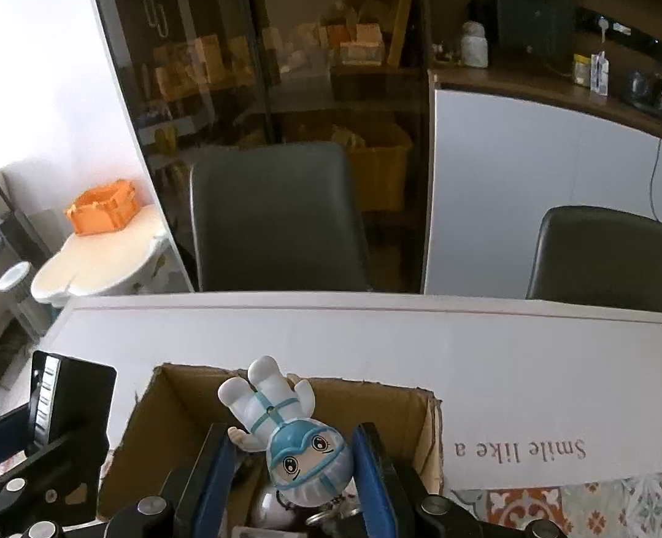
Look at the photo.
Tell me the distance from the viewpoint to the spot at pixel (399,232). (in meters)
Seen from the camera, the spot at pixel (399,232) lies at a depth of 1.204 meters.

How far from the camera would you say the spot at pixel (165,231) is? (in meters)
The estimated depth of the spot at pixel (165,231) from the camera is 1.297 meters.

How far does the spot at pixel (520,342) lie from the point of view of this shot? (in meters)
The distance between the lens and the spot at pixel (520,342) is 0.476 meters.

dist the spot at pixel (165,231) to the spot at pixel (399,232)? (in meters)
The estimated distance from the spot at pixel (399,232) to the spot at pixel (165,231) is 0.824 meters.

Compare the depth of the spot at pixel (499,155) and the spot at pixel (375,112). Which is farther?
Depth comparison of the spot at pixel (499,155) and the spot at pixel (375,112): the farther is the spot at pixel (375,112).

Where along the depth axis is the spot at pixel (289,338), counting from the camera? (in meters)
Relative to the camera, the spot at pixel (289,338) sits at a depth of 0.512 meters.

